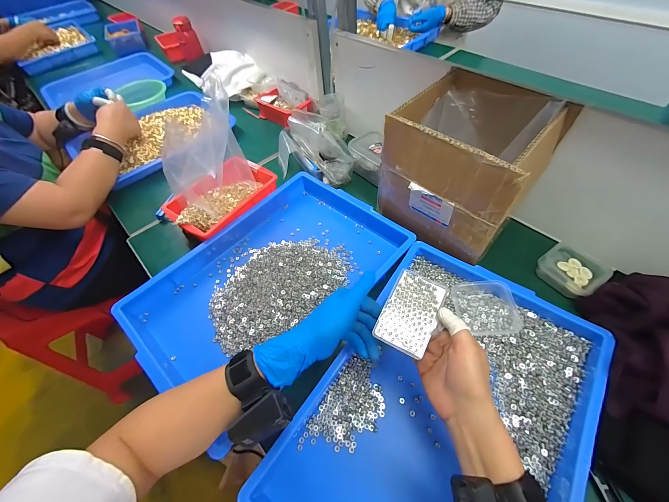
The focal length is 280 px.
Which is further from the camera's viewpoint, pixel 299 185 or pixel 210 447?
pixel 299 185

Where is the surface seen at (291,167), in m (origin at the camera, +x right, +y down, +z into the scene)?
(-0.098, -0.192, 0.649)

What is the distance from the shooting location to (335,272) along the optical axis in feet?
1.631

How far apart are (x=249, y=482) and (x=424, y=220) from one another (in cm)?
42.7

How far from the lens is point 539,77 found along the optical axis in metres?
1.056

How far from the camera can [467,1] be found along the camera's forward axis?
102.1 centimetres

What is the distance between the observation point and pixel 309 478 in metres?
0.341

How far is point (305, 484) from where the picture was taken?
337mm

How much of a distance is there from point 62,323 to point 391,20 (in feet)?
4.783

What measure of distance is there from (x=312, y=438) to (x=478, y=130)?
1.759ft

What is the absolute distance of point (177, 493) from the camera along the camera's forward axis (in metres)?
1.062

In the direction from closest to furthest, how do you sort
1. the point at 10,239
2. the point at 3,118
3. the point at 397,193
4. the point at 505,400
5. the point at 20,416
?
the point at 505,400
the point at 397,193
the point at 10,239
the point at 3,118
the point at 20,416

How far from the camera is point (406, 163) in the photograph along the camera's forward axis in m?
0.429

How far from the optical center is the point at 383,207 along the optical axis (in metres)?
0.539

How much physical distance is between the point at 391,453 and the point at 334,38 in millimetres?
753

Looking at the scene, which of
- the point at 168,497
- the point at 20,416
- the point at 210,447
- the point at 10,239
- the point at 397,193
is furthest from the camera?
the point at 20,416

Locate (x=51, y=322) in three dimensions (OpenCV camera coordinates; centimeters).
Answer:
(-80.0, 20.3, 79.8)

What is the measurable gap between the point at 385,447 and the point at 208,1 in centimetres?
125.1

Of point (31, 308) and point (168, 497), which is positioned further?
point (168, 497)

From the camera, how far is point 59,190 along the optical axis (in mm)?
555

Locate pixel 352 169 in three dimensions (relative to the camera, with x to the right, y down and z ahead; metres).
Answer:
(0.042, -0.183, 0.636)

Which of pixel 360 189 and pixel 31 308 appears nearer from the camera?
pixel 360 189

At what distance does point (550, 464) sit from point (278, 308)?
0.394 meters
